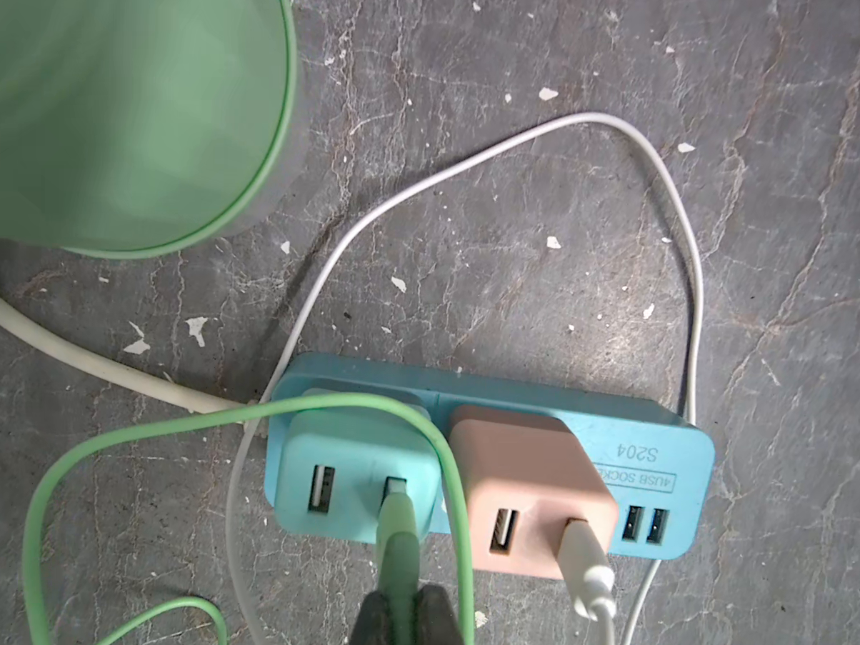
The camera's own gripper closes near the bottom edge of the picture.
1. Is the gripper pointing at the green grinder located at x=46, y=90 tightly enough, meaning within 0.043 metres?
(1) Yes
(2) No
(2)
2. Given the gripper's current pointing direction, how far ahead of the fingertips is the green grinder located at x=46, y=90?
1.9 centimetres
